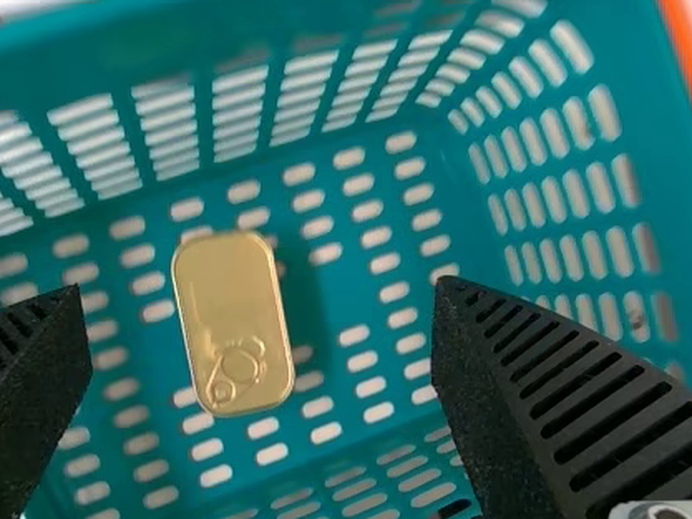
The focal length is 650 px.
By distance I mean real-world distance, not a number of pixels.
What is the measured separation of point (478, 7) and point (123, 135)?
0.561 feet

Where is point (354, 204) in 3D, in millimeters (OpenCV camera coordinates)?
(5, -36, 427)

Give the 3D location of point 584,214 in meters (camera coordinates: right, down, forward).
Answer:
(0.126, -0.023, 0.352)

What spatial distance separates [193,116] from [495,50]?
6.17 inches

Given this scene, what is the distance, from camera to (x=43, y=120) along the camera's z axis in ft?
0.81

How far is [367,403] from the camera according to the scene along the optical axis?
42.5cm

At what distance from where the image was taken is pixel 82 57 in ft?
0.70

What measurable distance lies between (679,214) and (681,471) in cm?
24.7

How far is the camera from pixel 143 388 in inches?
15.33

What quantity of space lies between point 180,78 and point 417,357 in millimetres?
250

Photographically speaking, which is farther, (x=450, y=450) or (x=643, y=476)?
(x=450, y=450)

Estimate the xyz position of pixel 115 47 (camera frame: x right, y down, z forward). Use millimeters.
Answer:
(-77, -71, 215)

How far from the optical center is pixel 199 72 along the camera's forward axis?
0.26 meters

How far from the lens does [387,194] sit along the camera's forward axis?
0.43 metres

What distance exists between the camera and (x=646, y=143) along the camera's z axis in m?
0.30

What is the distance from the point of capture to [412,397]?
0.43 meters

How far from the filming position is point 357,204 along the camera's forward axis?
428mm

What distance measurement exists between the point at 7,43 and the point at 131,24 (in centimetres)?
3.8

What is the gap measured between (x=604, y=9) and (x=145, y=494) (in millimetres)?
359

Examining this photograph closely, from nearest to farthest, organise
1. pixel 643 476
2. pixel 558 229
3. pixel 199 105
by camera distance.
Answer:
pixel 643 476 < pixel 199 105 < pixel 558 229

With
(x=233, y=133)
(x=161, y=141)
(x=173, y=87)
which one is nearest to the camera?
(x=173, y=87)

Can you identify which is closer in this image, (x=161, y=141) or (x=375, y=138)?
(x=161, y=141)

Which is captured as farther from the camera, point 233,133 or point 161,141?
point 233,133
